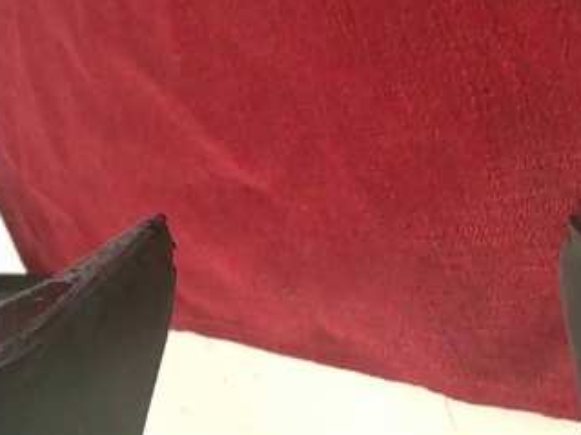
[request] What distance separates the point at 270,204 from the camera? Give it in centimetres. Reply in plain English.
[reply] Maybe 24 centimetres.
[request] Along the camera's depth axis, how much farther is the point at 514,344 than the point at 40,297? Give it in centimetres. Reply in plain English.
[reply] The point at 514,344 is farther by 7 centimetres.
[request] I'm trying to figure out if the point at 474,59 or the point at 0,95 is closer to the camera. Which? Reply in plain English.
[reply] The nearer one is the point at 474,59.
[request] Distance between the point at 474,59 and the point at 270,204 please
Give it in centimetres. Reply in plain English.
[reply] I'd say 11 centimetres.
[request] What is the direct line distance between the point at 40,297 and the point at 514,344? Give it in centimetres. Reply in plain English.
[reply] I'd say 11 centimetres.
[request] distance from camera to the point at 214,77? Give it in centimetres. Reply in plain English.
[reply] Close to 23 centimetres.
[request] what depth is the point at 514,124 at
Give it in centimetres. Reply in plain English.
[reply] 15 centimetres or so.
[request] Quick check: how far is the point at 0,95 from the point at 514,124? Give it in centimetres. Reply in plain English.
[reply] approx 35 centimetres
